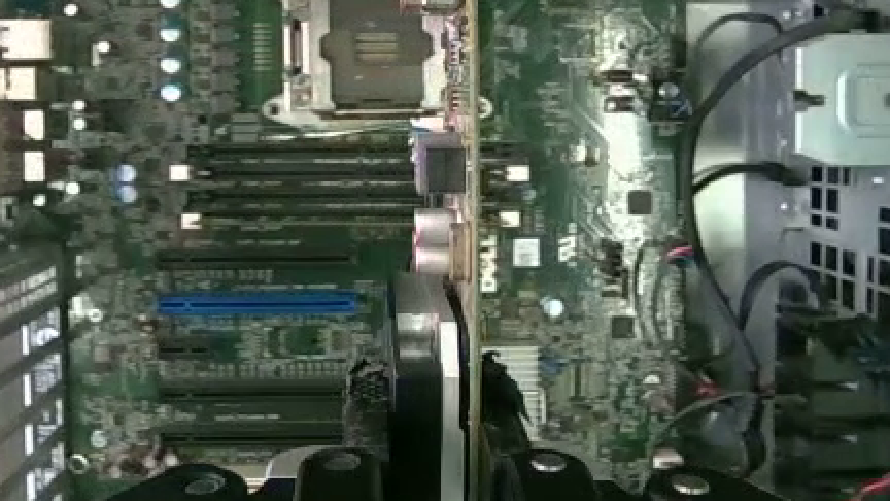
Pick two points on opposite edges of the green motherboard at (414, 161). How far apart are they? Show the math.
Actual size ≈ 28.6 cm
Opposite edges: (45, 178), (673, 150)
Size in the image = √((673 − 45)² + (178 − 150)²) = 629 px
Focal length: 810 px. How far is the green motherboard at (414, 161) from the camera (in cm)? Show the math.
Distance from the camera = focal length × actual size ÷ size in the image = 810 × 28.6 ÷ 629 = 36.8 cm
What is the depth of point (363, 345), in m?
0.37
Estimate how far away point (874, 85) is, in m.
0.29
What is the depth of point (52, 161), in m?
0.36
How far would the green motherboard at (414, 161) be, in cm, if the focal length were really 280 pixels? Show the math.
Distance from the camera = focal length × actual size ÷ size in the image = 280 × 28.6 ÷ 629 = 12.7 cm
